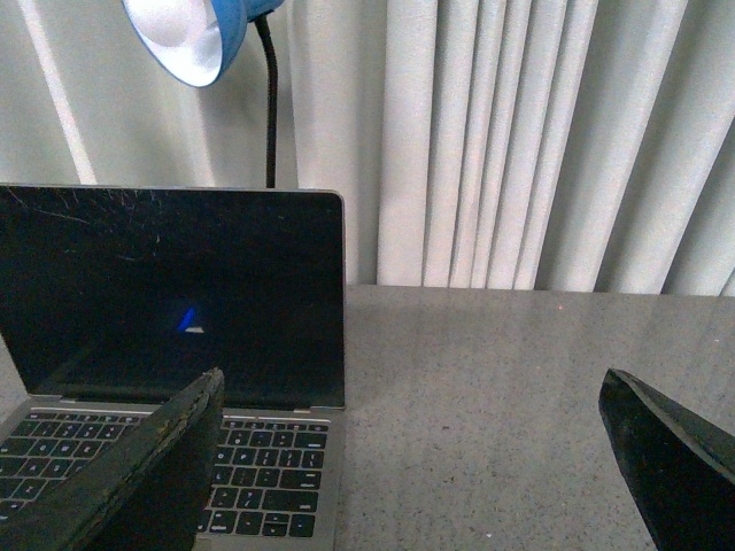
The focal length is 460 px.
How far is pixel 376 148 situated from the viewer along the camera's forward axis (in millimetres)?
568

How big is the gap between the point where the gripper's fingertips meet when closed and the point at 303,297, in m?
0.275

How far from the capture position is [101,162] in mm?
554

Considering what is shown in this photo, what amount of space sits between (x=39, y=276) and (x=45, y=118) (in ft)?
1.019

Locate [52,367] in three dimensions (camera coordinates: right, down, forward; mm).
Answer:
(-291, 80, 418)

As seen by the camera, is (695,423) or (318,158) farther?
(318,158)

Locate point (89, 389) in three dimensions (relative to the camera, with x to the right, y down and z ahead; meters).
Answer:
(-0.266, 0.104, 0.431)

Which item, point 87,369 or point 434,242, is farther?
point 434,242

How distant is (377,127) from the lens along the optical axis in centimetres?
55.3

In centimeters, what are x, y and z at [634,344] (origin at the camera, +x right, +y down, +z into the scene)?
(31.0, 7.5, 52.8)

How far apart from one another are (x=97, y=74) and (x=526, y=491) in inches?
23.99

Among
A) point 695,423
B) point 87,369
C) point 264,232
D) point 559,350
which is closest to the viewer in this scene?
point 695,423

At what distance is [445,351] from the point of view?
513 mm

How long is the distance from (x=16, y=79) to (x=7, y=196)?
306mm

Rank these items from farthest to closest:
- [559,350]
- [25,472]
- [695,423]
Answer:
[559,350]
[25,472]
[695,423]

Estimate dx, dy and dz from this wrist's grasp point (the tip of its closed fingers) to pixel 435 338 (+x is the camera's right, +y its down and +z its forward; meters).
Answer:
(0.071, 0.044, 0.433)

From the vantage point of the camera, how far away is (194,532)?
0.088 metres

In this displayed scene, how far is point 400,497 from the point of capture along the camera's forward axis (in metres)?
0.359

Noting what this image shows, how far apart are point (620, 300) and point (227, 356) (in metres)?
0.507

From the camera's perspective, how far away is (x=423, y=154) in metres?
0.523

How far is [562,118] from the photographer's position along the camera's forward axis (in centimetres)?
49.4

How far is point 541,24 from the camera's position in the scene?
0.446 meters

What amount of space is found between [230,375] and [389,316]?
222mm

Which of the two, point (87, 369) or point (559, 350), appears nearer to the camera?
point (87, 369)

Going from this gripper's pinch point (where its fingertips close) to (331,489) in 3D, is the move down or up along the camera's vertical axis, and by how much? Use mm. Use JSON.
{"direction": "down", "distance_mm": 141}

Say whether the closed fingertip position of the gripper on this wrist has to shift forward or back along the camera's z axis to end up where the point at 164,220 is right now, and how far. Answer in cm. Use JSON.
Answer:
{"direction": "forward", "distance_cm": 23.5}

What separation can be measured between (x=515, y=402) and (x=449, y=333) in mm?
121
